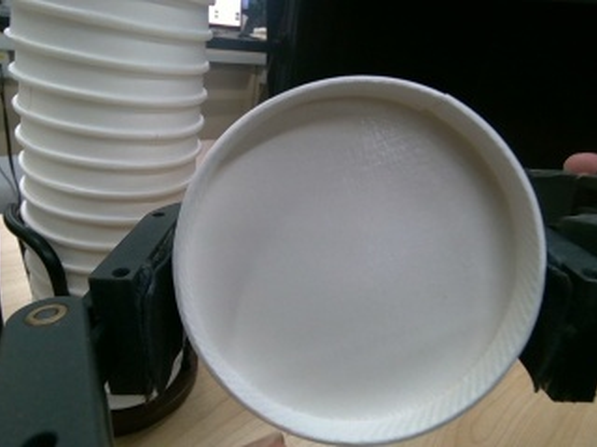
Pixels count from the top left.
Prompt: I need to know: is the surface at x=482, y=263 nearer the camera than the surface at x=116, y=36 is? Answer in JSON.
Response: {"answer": true}

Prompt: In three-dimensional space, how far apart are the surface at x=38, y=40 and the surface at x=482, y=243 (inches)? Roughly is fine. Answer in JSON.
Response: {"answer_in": 7}

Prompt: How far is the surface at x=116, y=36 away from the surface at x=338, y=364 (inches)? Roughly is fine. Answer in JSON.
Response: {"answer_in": 6}

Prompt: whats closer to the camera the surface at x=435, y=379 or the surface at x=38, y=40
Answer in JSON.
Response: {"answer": "surface at x=435, y=379"}

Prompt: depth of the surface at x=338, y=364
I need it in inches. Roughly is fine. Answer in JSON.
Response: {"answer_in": 3}

